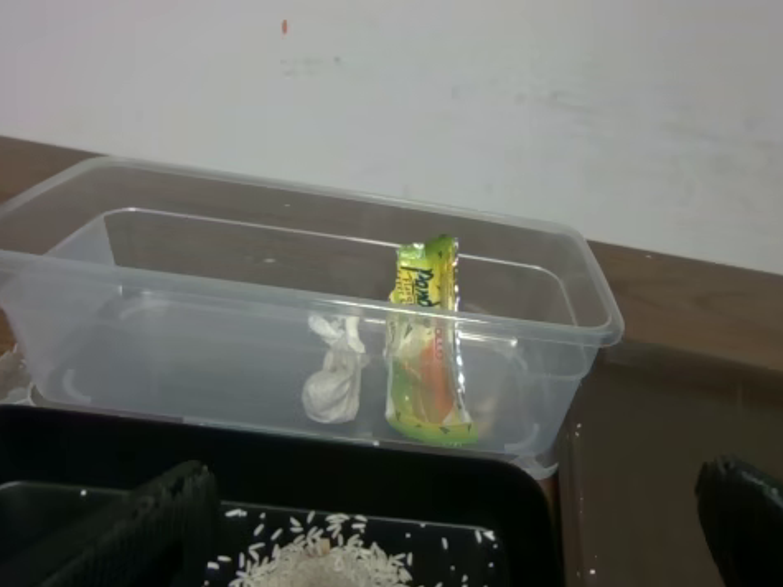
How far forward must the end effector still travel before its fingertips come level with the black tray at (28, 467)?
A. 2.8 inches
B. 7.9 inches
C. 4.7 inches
C
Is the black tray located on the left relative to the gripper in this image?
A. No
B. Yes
B
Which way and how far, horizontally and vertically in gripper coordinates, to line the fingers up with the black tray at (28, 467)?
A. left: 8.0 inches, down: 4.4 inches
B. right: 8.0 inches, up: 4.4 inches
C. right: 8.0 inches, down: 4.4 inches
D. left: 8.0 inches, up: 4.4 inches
A
